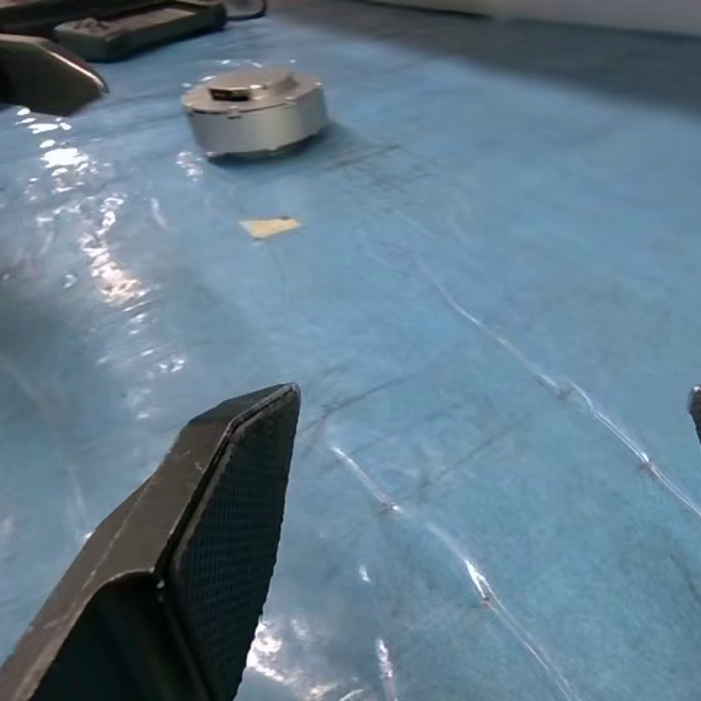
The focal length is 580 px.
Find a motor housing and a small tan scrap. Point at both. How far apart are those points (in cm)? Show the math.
Motor housing: pixel (254, 108), depth ≈ 34.0 cm
Small tan scrap: pixel (273, 225), depth ≈ 28.3 cm
Gap in the image plane ≈ 8.7 cm
Depth gap = 34.0 - 28.3 = 5.7 cm
Total distance = sqrt(gap in the image plane^2 + depth gap^2) = sqrt(8.7^2 + 5.7^2) = 10.4 cm
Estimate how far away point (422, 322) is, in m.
0.215
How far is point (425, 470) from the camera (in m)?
0.161
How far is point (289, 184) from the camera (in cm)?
31.6
